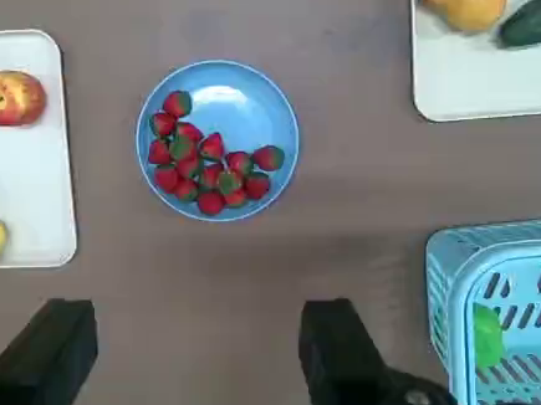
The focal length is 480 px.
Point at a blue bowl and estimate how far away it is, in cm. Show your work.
Pixel: (238, 103)
Opposite edges: (136, 141), (299, 141)
Apparent span = 299 - 136 = 163 px
Actual span: about 19.9 cm
Distance = focal length * actual span / apparent span = 480 * 19.9 / 163 = 58.6 cm
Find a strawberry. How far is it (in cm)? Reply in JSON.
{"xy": [177, 103], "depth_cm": 57.7}
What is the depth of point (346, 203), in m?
0.616
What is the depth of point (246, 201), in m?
0.600
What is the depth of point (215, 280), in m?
0.638
